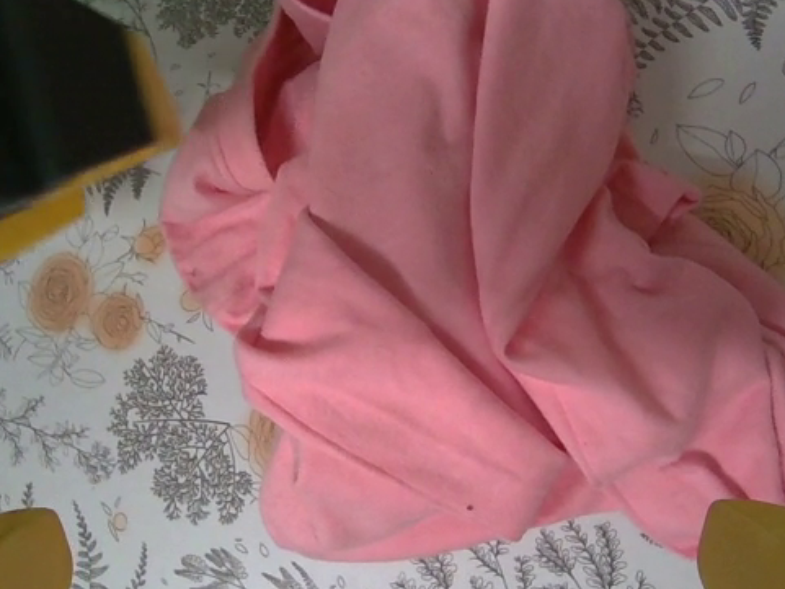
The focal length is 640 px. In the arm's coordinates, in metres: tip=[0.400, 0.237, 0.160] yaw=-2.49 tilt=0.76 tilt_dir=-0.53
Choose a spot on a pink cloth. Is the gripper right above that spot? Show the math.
Pink cloth: pixel (500, 340)
Going straight down, the gripper lands at: (500, 493)
Error right in the picture ≈ 0.005 m
Error up in the picture ≈ 0.043 m
Picture right, in the arm's axes = (cos(yaw), sin(yaw)) = (cos(-2.49), sin(-2.49)) = (-0.795, -0.606)
Picture up, in the arm's axes = (-sin(yaw), cos(yaw)) = (0.606, -0.795)
Move = error right * picture right + error up * picture up = 0.005 * (-0.795, -0.606) + 0.043 * (0.606, -0.795) = (0.022, -0.037) m
Target = tip + move = (0.400, 0.237) + (0.022, -0.037) = (0.422, 0.200) m
Distance to move = sqrt(0.022^2 + (-0.037)^2) = 0.043 m
Lined up (within 0.02 m)? 0.043 >= 0.02, so no
